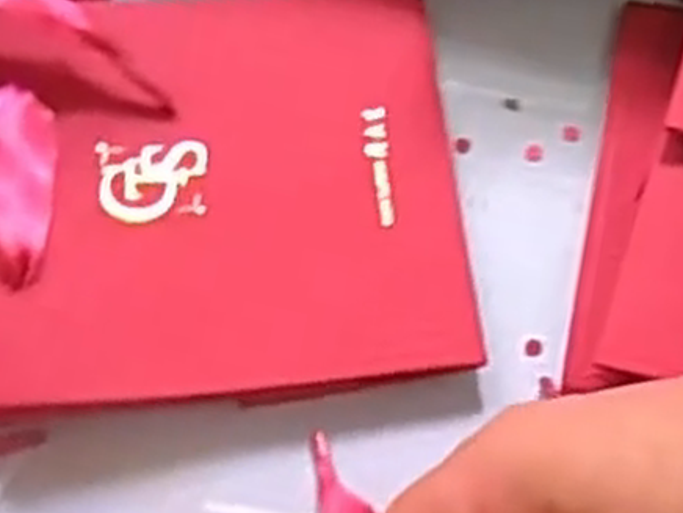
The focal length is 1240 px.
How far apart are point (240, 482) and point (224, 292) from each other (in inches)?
2.12

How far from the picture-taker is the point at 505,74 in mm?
396

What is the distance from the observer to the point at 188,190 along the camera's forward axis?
0.367m

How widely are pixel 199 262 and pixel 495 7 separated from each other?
5.27 inches

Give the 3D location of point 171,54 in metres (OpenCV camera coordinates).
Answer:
(-0.052, -0.062, 0.387)

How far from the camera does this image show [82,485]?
1.102 feet

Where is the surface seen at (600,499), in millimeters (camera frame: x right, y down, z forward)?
(45, 42, 211)

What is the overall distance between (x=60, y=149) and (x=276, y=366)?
9.2 cm

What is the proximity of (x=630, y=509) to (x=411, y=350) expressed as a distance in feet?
0.457

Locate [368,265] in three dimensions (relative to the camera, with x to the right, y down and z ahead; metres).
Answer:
(0.008, 0.003, 0.354)

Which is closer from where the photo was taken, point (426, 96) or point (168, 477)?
point (168, 477)

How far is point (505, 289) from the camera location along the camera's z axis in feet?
1.161

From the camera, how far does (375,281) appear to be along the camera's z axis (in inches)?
13.81

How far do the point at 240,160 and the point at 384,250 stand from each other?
5.3 cm

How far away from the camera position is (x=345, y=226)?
0.361 m

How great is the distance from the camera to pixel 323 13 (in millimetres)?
402

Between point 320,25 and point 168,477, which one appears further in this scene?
point 320,25

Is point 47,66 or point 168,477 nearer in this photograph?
point 168,477

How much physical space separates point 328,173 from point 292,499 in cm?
9.8

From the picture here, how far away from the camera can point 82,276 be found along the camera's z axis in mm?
350

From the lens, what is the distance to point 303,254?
358 mm
